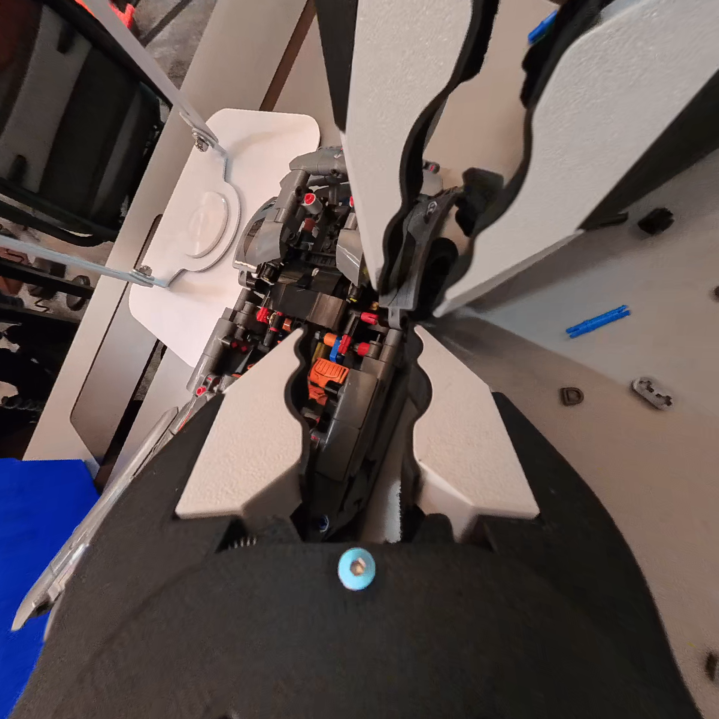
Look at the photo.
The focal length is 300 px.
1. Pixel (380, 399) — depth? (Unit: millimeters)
141 mm
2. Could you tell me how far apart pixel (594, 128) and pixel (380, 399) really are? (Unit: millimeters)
110 mm
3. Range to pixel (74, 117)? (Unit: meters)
0.77 m
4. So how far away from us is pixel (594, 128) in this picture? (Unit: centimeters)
6 cm
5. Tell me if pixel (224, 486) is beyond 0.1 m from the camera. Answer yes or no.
no
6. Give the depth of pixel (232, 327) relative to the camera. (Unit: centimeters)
18 cm
